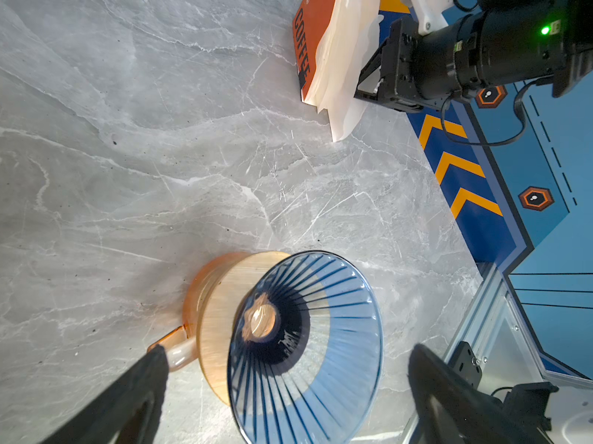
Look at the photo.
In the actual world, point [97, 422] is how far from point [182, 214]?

That's roughly 8.2 inches.

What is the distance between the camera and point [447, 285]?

Roughly 18.2 inches.

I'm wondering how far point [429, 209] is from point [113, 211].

Somewhere around 19.2 inches.

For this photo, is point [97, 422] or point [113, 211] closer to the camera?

Point [97, 422] is closer to the camera.

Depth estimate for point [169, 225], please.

Close to 9.5 inches.

